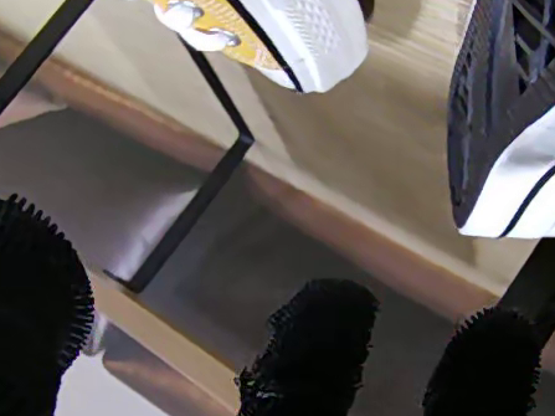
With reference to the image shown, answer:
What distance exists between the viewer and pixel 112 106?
693 millimetres

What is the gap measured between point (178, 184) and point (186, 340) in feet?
1.185

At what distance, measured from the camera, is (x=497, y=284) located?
0.483 m

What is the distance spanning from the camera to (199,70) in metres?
0.517

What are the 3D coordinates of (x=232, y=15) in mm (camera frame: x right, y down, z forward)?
(-14, -62, 235)

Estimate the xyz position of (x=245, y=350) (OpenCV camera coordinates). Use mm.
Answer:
(-25, 115, 537)

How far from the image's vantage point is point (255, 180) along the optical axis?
61.3 cm

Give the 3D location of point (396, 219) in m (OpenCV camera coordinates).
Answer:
(0.090, 0.009, 0.506)

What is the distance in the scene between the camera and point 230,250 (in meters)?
0.586

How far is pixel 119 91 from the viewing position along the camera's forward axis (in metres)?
0.695

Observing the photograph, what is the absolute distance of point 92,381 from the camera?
55.6 centimetres

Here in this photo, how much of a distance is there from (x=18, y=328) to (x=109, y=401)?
0.505m

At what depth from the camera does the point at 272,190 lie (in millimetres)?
603

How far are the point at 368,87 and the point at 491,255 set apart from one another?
152 millimetres

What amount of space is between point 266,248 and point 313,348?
1.491ft

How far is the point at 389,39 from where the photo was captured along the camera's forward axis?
301mm
